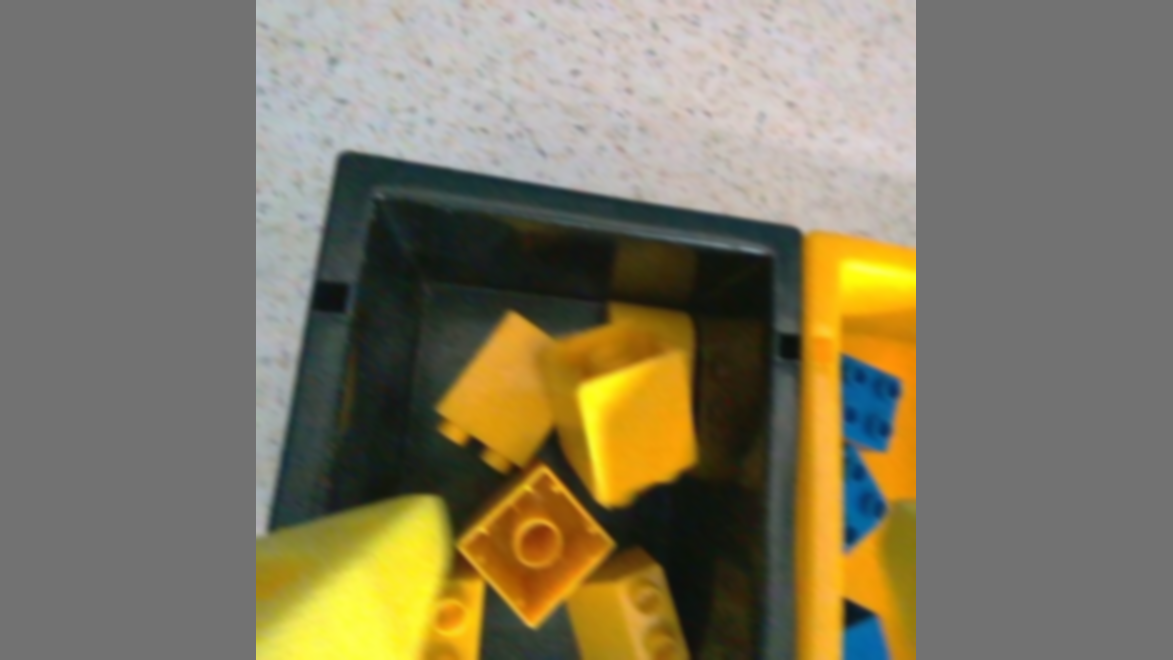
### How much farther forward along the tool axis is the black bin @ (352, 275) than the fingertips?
Approximately 1.7 inches.

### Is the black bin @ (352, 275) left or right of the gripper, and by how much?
Left 2.7 inches.

